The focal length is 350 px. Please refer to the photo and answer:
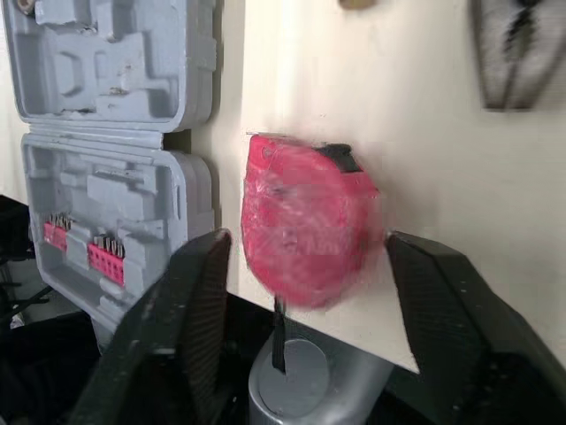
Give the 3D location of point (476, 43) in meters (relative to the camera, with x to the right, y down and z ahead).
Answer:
(0.050, -0.044, 0.087)

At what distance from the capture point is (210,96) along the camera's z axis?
149 mm

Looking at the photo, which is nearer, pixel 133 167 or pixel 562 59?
pixel 562 59

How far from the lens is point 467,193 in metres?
0.101

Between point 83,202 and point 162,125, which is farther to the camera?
point 83,202

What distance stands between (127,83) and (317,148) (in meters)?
0.126

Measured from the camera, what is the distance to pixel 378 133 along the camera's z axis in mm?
114

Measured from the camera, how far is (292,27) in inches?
5.09

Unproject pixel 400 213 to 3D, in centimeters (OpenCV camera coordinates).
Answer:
(3.9, -0.1, 11.3)

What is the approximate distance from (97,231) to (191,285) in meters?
0.200

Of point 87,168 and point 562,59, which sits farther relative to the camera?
point 87,168

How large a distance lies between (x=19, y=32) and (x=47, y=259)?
17.3cm

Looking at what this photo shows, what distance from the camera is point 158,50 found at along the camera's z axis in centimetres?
16.8

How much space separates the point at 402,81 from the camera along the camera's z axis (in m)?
0.108

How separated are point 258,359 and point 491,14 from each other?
0.856 ft

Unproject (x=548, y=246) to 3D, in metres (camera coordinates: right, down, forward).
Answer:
(0.071, 0.008, 0.091)

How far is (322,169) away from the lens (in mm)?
107

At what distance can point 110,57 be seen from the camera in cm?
19.0

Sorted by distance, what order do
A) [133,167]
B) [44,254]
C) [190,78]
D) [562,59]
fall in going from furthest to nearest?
[44,254]
[133,167]
[190,78]
[562,59]

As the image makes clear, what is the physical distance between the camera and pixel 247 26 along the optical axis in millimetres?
141

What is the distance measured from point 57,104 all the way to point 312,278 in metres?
0.244

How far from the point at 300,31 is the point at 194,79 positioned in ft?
0.152

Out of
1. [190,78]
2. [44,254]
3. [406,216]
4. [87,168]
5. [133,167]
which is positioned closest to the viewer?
[406,216]
